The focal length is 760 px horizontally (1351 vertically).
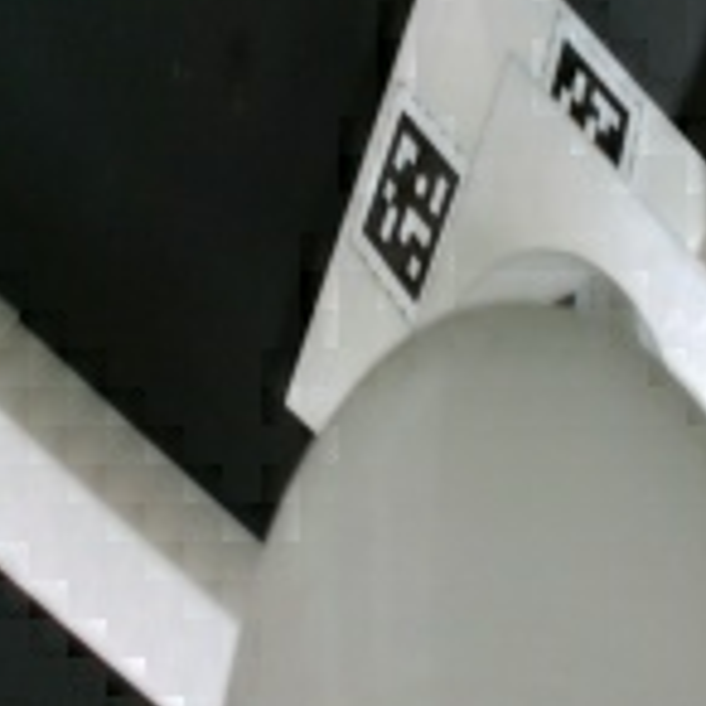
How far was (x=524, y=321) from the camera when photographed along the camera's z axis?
80 mm

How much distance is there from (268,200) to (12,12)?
66 millimetres

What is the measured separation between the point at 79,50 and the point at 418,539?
0.16m

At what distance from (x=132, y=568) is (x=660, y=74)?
149 millimetres

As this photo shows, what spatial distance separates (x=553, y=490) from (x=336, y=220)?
0.14 m

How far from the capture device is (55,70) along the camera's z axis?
19.9cm

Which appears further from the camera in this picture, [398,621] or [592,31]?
[592,31]

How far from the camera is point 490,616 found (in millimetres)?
68

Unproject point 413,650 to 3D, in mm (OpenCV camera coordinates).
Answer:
(5, 15, 68)

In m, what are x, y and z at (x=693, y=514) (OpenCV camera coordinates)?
(0.032, 0.009, 0.069)

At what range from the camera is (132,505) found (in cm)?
18.8

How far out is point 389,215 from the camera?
18.6 centimetres

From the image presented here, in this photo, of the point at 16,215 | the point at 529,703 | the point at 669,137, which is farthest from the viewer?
the point at 16,215

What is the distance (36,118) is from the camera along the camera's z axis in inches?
7.92

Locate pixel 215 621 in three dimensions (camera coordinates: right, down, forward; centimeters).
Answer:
(-3.3, 3.6, 18.5)

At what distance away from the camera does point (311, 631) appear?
73 mm

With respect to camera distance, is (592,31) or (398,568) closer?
(398,568)

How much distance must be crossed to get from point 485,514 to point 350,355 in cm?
12.3

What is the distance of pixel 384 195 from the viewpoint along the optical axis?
0.613ft

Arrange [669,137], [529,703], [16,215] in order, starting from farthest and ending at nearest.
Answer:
1. [16,215]
2. [669,137]
3. [529,703]

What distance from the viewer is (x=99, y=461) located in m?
0.19

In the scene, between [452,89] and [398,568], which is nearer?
[398,568]
